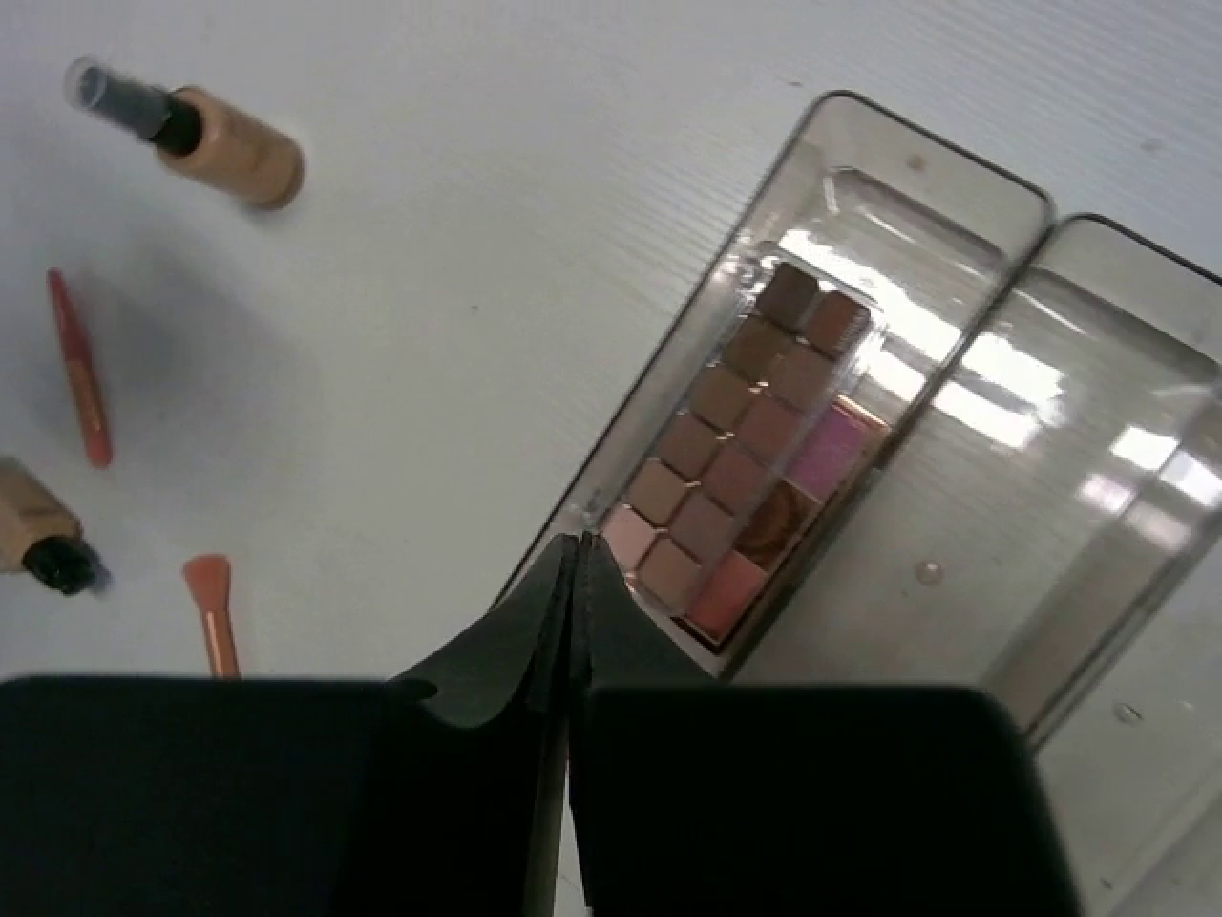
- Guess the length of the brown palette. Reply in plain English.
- The physical length of the brown palette comes to roughly 12.5 centimeters.
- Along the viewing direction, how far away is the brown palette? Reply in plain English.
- As far as I can tell, the brown palette is 26.2 centimeters from the camera.
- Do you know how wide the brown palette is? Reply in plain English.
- The width across the brown palette works out to 6.2 centimeters.
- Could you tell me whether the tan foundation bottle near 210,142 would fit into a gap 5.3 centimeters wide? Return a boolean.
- True
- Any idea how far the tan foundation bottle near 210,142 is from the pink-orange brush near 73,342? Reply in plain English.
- Straight-line distance, the tan foundation bottle near 210,142 to the pink-orange brush near 73,342: 16.6 centimeters.
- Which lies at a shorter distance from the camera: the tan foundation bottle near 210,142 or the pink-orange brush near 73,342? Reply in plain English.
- Between the tan foundation bottle near 210,142 and the pink-orange brush near 73,342, the one that comes first in depth is the tan foundation bottle.
